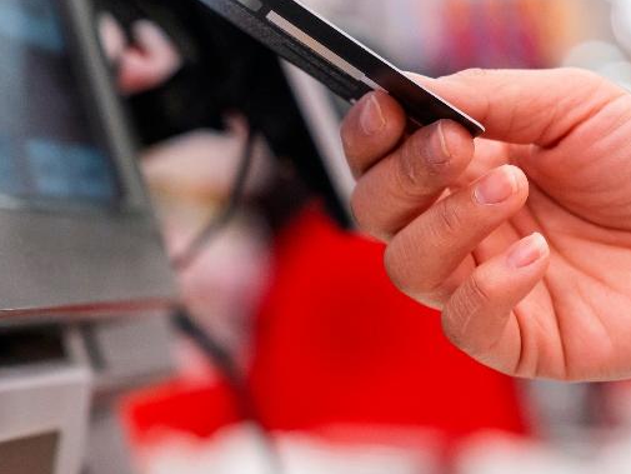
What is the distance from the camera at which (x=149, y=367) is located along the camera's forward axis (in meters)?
1.01

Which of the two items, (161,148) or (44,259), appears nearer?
(44,259)

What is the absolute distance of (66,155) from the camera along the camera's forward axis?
80 cm

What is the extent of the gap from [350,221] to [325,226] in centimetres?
92

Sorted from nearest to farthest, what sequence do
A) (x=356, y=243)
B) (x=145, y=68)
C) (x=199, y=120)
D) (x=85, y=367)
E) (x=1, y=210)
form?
(x=1, y=210)
(x=85, y=367)
(x=199, y=120)
(x=145, y=68)
(x=356, y=243)

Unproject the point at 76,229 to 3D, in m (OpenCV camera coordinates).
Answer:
(-0.14, 0.00, 0.70)

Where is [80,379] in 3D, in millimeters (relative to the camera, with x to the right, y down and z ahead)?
(-139, 84, 713)

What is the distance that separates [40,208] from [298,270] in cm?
126

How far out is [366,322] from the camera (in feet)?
6.33

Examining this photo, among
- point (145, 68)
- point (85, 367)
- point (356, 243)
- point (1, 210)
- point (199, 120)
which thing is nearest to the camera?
point (1, 210)

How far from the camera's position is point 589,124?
0.78 m

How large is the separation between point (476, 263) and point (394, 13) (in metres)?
2.18

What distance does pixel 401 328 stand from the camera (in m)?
1.93

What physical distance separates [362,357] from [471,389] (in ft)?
0.65

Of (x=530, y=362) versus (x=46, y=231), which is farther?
(x=530, y=362)

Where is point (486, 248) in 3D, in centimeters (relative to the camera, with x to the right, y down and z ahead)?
(12, 1, 82)

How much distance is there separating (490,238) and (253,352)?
3.93ft

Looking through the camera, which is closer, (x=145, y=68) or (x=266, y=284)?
(x=145, y=68)

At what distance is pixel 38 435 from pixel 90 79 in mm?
279

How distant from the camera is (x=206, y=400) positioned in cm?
180

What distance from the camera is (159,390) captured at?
1755mm

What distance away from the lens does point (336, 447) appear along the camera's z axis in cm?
183

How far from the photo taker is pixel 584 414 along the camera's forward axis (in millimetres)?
3655
